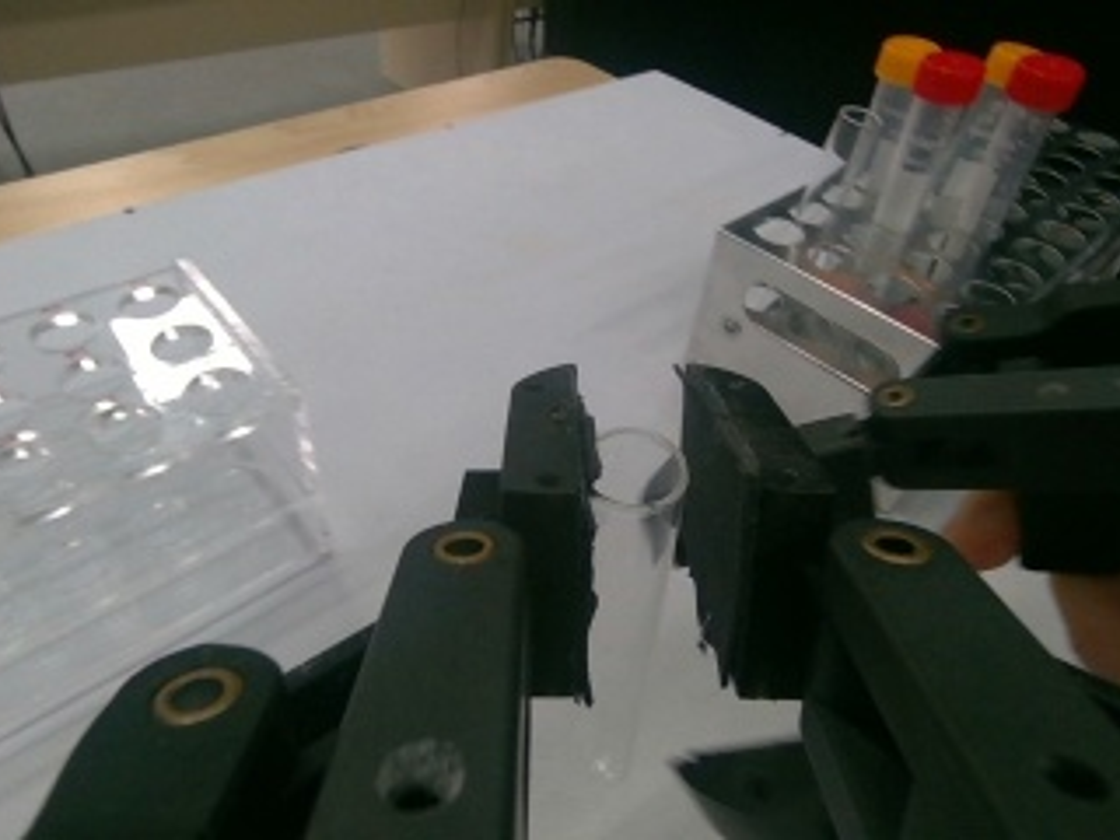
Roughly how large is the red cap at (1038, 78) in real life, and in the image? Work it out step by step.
Real size ≈ 2.1 cm
Edges: (1013, 70), (1076, 91)
Size in pixels = √((1076 − 1013)² + (91 − 70)²) = 66 px
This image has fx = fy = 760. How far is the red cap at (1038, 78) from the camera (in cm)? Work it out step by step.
Depth = focal length × real size / size in pixels = 760 × 2.1 / 66 = 24.2 cm
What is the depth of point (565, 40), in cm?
143.6
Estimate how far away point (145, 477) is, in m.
0.188
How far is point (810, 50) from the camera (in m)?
1.018
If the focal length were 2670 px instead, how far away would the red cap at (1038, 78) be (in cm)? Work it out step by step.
Depth = focal length × real size / size in pixels = 2670 × 2.1 / 66 = 85.0 cm
